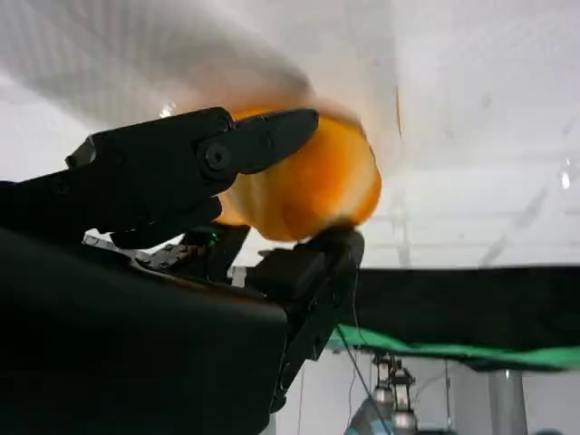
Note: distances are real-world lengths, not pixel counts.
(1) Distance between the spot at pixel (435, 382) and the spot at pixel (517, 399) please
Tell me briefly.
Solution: Somewhere around 11.5in.
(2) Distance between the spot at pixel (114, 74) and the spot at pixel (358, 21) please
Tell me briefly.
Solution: Somewhere around 3.7in.
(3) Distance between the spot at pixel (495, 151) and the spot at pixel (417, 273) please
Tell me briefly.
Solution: Somewhere around 27.5in.
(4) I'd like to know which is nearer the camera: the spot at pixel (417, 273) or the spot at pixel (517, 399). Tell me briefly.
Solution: The spot at pixel (417, 273) is the nearer one.
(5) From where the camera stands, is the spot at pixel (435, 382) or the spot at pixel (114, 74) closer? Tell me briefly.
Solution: Pretty sure it's the spot at pixel (114, 74).
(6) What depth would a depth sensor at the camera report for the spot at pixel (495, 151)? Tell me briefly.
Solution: Roughly 6.5in from the viewpoint.
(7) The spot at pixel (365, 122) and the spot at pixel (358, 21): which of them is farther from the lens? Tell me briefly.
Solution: It's the spot at pixel (365, 122).
